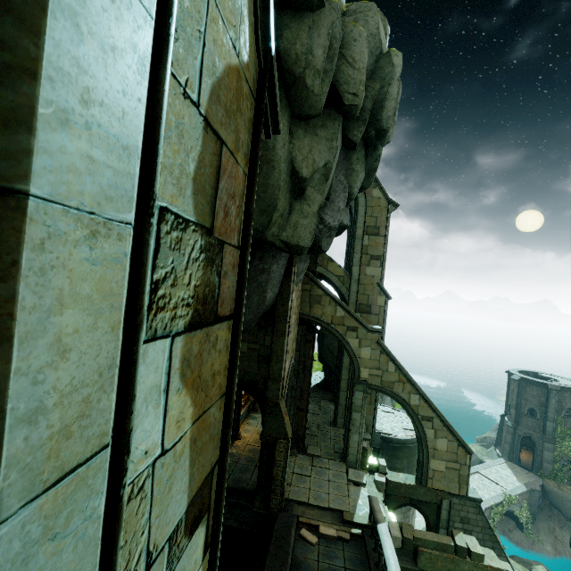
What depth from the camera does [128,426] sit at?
47.6 inches

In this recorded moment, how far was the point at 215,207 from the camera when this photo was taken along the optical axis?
201cm

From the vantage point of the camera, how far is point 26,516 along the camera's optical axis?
2.62 feet

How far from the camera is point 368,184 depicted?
560 inches

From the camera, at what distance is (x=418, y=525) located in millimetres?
22172

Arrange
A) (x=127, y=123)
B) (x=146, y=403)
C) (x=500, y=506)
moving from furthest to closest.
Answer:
(x=500, y=506), (x=146, y=403), (x=127, y=123)

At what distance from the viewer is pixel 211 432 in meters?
2.36

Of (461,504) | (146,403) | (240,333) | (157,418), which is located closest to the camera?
(146,403)

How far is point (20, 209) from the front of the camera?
71 cm

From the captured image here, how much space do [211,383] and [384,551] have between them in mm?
10269

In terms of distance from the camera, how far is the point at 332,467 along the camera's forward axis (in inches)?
590

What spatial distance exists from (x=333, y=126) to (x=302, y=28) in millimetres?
3074

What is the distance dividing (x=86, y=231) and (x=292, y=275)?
11168 millimetres

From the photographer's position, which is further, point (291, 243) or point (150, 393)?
point (291, 243)

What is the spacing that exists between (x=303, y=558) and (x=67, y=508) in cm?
1254

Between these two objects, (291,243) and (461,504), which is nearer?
(291,243)

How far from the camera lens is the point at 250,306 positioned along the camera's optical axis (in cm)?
1147

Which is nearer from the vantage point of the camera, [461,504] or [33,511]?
[33,511]

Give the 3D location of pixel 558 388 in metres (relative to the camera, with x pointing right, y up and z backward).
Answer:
(28.61, -10.82, -29.97)

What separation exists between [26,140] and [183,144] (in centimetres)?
91

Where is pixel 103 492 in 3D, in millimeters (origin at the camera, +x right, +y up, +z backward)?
(-693, -784, -1084)

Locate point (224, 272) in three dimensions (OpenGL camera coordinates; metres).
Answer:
(-0.49, 0.10, -2.30)

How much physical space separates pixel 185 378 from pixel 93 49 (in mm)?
1618
